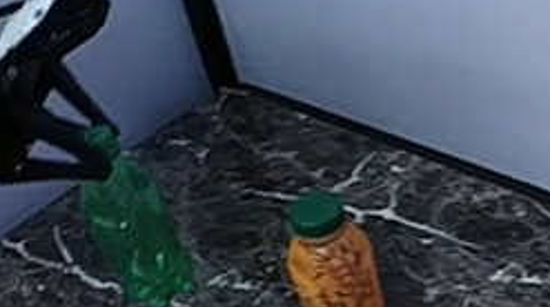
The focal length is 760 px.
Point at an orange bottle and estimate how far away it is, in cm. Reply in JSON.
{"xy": [330, 256], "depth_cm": 54.3}
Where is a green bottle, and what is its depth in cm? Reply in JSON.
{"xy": [132, 223], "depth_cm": 52.7}
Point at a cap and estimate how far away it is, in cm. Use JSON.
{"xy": [315, 216], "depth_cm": 53.9}
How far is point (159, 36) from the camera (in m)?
0.95
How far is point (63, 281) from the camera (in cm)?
72.1
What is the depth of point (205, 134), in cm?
89.2
